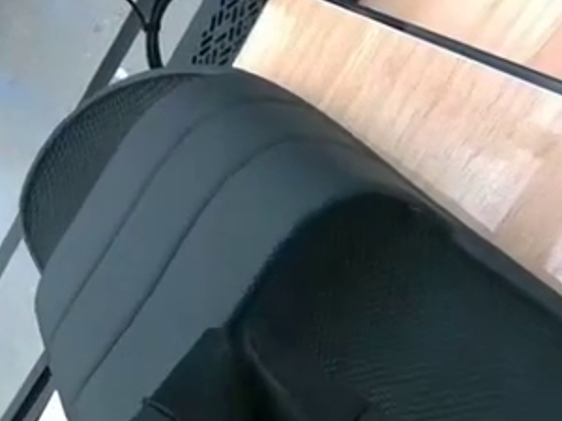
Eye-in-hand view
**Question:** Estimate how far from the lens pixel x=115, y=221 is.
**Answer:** I'd say 15.2 centimetres.

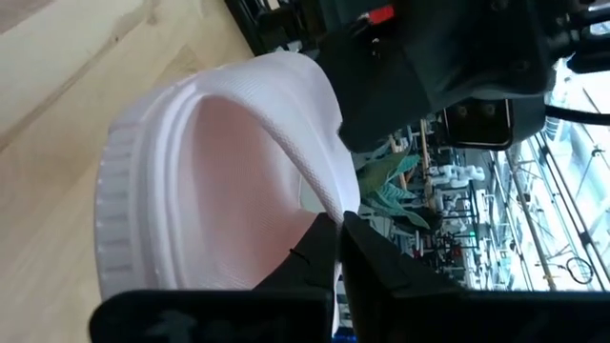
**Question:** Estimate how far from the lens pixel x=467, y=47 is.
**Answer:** I'd say 12.0 centimetres.

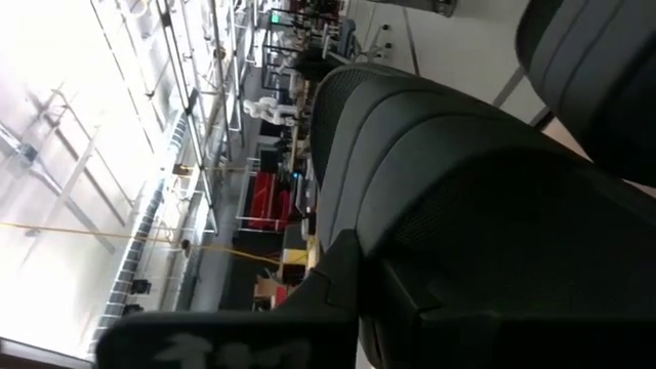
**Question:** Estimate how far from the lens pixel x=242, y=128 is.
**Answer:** I'd say 455.5 centimetres.

